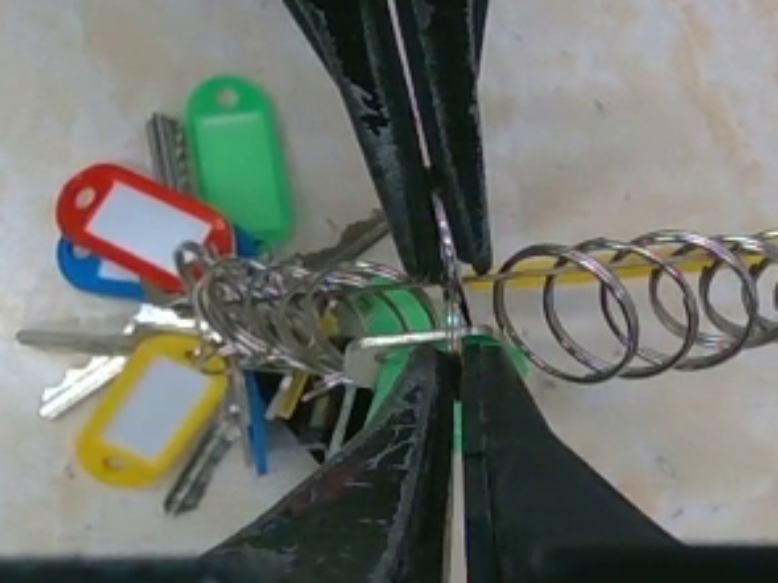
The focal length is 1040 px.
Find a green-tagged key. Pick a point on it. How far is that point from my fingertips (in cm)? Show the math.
Where the fingertips would meet: pixel (467, 368), depth ~ 14.9 cm
Green-tagged key: pixel (238, 164), depth ~ 26.2 cm
Ahead = object depth - fingertip depth = 26.2 - 14.9 = 11.3 cm
Right of the fingertips ~ -6.1 cm
Down from the fingertips ~ -3.6 cm
Total distance = sqrt(ahead**2 + right**2 + down**2) = sqrt(11.3**2 + (-6.1)**2 + (-3.6)**2) = 13.3 cm
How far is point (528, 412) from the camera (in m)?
0.114
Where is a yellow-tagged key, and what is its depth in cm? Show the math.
Location: (167, 391)
Opposite edges: (113, 386), (191, 440)
Size in the image = sqrt((191 - 113)**2 + (440 - 386)**2) = 95 px
Actual size ~ 2.3 cm
Depth = focal length * actual size / size in the image = 1040 * 2.3 / 95 = 25.2 cm
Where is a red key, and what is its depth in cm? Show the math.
Location: (114, 212)
Opposite edges: (124, 266), (163, 189)
Size in the image = sqrt((163 - 124)**2 + (266 - 189)**2) = 86 px
Actual size ~ 2.1 cm
Depth = focal length * actual size / size in the image = 1040 * 2.1 / 86 = 25.4 cm
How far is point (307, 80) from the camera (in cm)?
27.7
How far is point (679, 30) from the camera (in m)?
0.313
